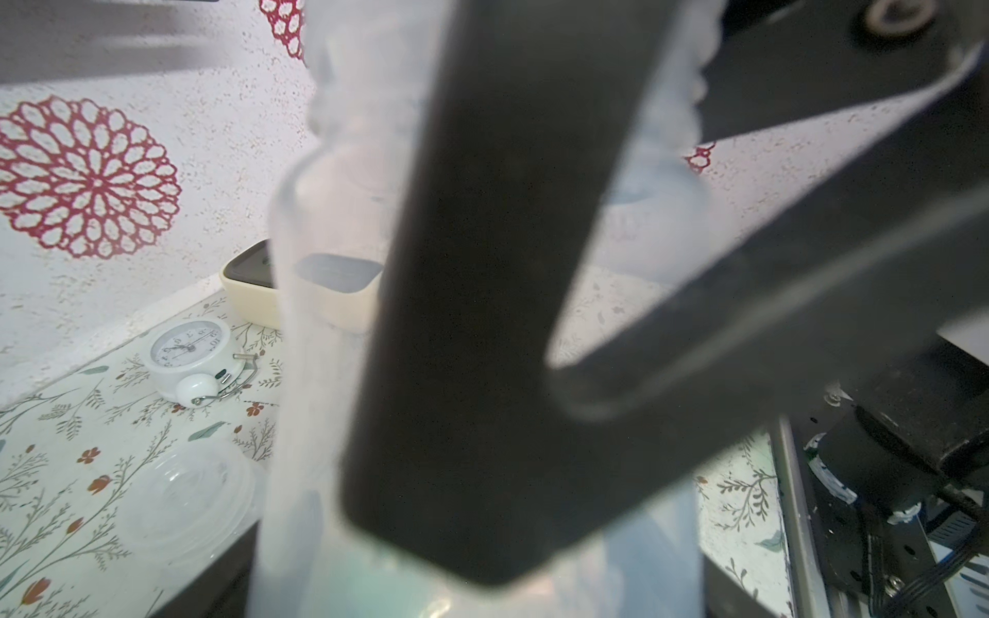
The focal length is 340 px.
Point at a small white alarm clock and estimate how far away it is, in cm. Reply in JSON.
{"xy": [193, 357], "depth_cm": 35.8}
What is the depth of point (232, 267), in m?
0.435
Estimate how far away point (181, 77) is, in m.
0.448
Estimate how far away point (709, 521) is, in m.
0.281
